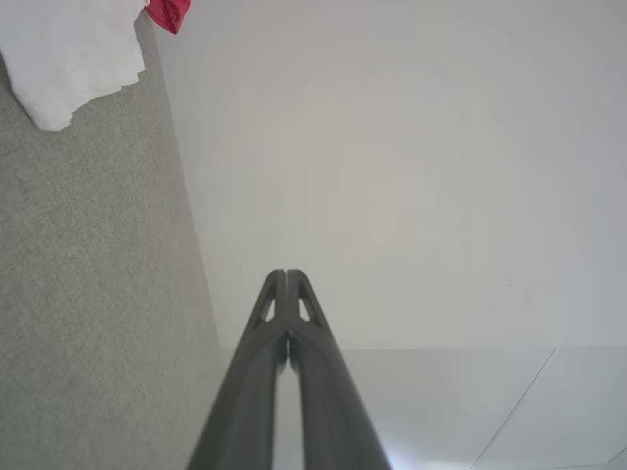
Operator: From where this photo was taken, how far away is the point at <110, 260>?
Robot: ~20.5 cm
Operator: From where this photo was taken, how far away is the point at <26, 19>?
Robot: ~12.5 cm
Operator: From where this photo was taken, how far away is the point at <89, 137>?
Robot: ~18.6 cm
